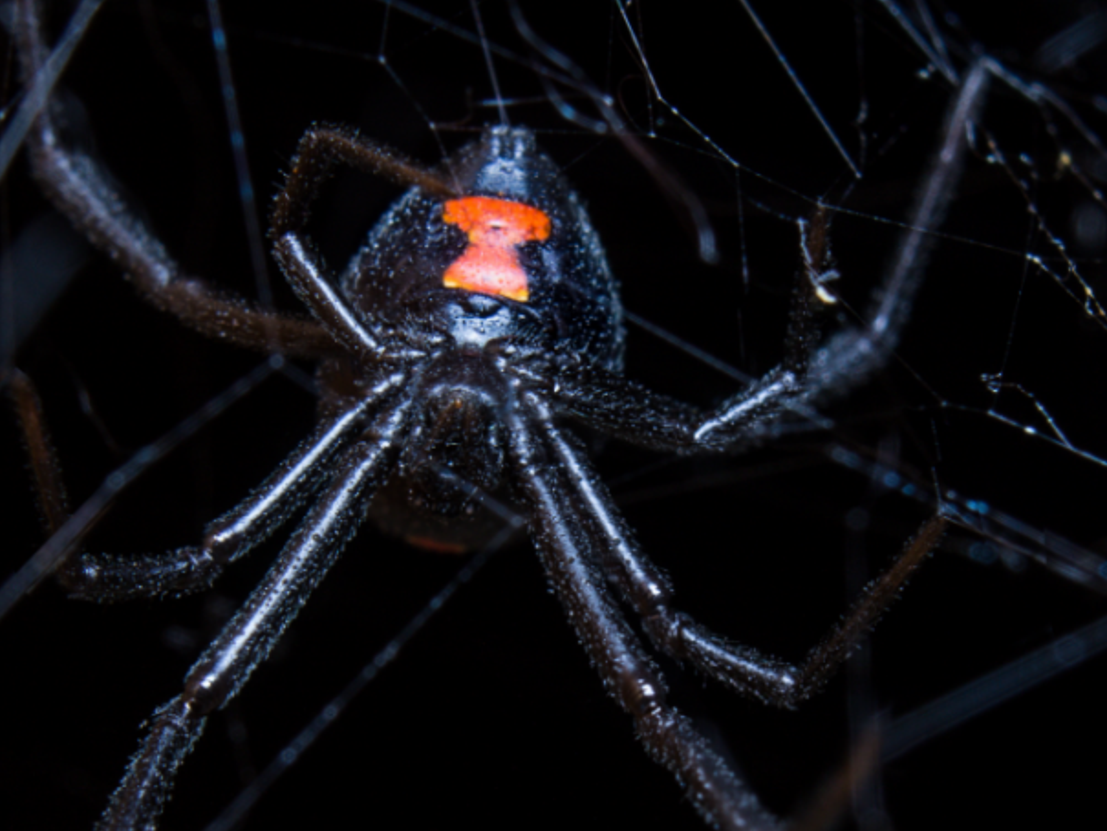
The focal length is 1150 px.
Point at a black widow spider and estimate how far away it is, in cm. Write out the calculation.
Location: (465, 431)
Edges: (19, 379), (926, 555)
Span in the image = sqrt((926 - 19)^2 + (555 - 379)^2) = 924 px
Actual span ≈ 2.9 cm
Distance from the camera = focal length * actual span / span in the image = 1150 * 2.9 / 924 = 3.6 cm
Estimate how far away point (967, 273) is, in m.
0.05
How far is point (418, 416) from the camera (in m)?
0.04
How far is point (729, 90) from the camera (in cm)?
4.7
